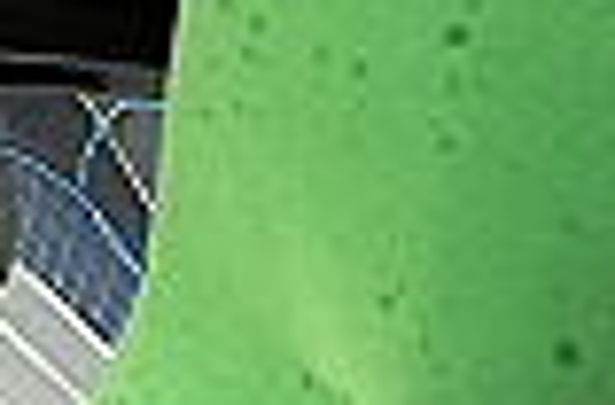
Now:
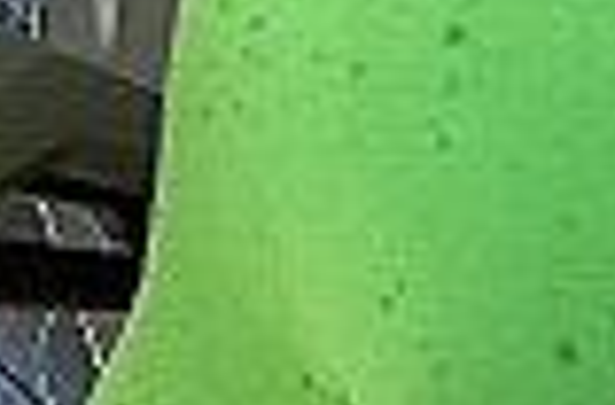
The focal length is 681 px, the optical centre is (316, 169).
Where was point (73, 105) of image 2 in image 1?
out of view
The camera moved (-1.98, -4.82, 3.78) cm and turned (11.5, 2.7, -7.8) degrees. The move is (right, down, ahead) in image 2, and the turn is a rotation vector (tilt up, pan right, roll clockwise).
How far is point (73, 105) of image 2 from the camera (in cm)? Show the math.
In image 1: out of view, so can't triangulate
Depth ≈ 19.9 cm
